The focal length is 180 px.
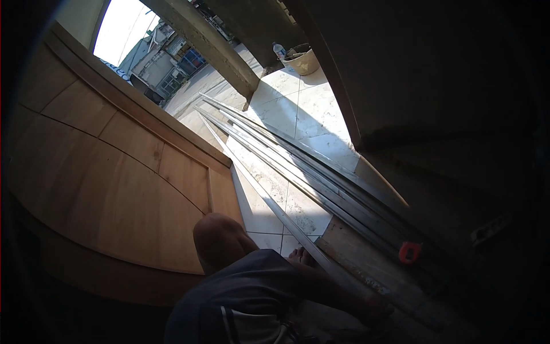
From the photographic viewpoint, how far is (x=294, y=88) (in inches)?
49.66

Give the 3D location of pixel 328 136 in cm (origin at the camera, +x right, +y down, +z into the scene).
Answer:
(26.3, -18.8, 87.1)

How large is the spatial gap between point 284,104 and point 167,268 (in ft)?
4.007

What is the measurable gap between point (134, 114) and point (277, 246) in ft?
2.893

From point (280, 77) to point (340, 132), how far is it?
0.974m

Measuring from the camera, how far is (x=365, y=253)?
20.65 inches

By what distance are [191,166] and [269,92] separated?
3.220 feet

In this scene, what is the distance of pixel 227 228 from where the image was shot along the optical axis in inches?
16.20

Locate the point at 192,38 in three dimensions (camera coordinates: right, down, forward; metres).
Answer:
(-0.728, -1.157, 1.051)

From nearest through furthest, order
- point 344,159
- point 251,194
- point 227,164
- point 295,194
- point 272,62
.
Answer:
1. point 344,159
2. point 295,194
3. point 251,194
4. point 227,164
5. point 272,62

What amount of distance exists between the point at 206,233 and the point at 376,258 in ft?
1.816

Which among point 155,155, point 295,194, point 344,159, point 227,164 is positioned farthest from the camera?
point 227,164

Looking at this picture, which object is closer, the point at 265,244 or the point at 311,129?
the point at 265,244

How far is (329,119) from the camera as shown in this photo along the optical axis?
93.8 cm

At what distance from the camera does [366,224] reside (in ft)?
1.831

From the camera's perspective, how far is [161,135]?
0.688 metres

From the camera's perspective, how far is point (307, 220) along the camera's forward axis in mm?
723

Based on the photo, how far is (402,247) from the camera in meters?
0.417

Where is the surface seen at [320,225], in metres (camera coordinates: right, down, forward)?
(0.176, 0.213, 0.677)

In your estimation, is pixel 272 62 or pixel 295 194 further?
pixel 272 62

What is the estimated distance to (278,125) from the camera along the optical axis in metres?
1.144

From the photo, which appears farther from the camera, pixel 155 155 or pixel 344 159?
pixel 344 159

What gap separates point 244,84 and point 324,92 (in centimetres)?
83.9
